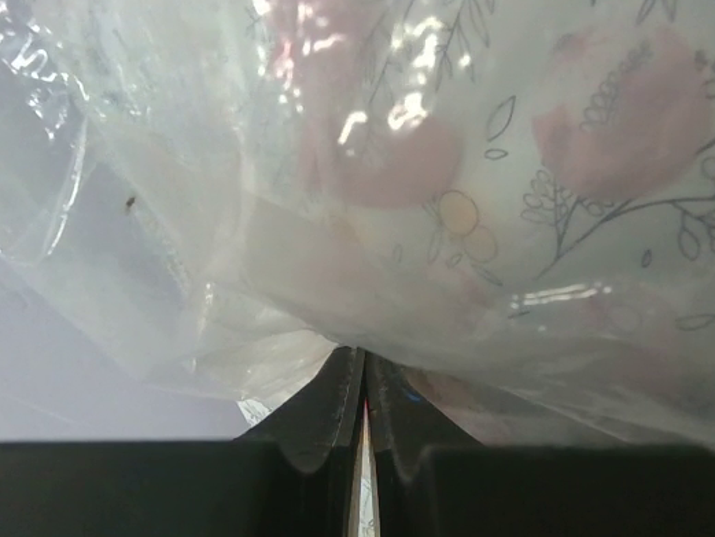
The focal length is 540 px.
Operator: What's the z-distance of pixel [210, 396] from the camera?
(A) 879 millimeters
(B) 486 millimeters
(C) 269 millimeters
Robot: C
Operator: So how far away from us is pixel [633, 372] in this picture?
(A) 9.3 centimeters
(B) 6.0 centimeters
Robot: A
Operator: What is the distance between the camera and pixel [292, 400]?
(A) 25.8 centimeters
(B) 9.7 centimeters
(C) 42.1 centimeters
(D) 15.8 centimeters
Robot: B
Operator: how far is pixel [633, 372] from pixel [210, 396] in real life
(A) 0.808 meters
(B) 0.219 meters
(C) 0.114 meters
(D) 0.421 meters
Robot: B
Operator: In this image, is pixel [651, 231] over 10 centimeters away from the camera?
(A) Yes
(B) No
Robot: B
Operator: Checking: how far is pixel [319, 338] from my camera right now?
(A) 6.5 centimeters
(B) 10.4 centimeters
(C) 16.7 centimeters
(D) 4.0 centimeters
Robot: C
